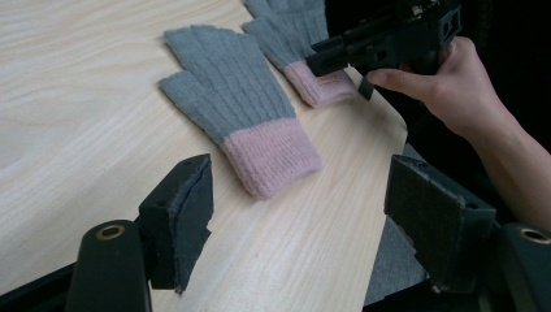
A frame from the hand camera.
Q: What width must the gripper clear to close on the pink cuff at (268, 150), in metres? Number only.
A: 0.050
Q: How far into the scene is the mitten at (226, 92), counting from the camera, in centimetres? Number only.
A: 22.2
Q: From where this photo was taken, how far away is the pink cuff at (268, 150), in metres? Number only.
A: 0.207
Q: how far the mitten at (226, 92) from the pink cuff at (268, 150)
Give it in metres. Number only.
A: 0.058
